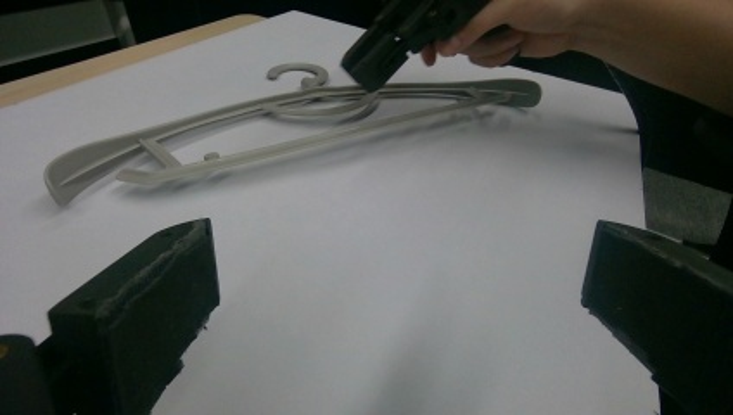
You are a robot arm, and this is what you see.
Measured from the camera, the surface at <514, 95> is 0.402 meters away.
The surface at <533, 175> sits 0.312 meters from the camera.
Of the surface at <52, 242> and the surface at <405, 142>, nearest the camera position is the surface at <52, 242>.
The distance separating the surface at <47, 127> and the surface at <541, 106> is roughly 0.469 meters.
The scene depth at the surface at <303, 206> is 0.262 meters.
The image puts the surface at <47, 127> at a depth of 0.305 meters.
